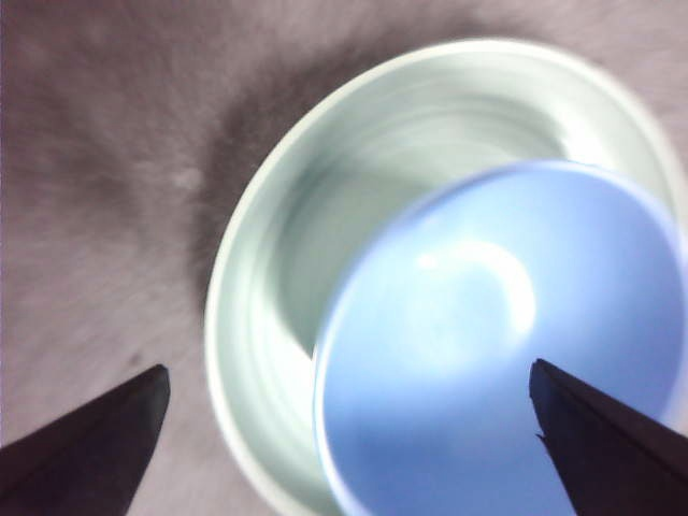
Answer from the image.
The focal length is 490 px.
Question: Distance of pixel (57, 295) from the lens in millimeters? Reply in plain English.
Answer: The camera depth at pixel (57, 295) is 173 millimeters.

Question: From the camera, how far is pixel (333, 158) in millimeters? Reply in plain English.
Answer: The distance from the camera to pixel (333, 158) is 178 millimeters.

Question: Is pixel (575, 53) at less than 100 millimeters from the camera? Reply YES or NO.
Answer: NO

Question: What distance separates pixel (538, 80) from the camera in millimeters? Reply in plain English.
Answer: In camera coordinates, pixel (538, 80) has a depth of 182 millimeters.

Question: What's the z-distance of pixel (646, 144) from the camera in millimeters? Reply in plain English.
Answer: From the lens, pixel (646, 144) is about 201 millimeters away.

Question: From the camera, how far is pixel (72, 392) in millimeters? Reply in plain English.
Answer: Pixel (72, 392) appears at a camera distance of 182 millimeters.

